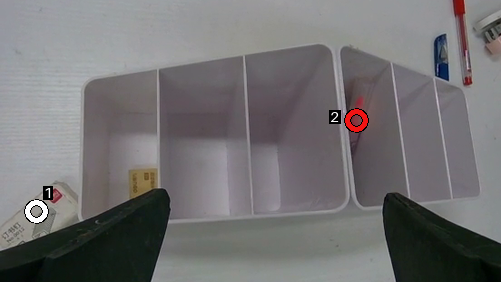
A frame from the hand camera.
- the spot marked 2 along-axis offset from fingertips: 11 cm.
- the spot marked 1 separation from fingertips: 20 cm.
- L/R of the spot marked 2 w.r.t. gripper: Right.
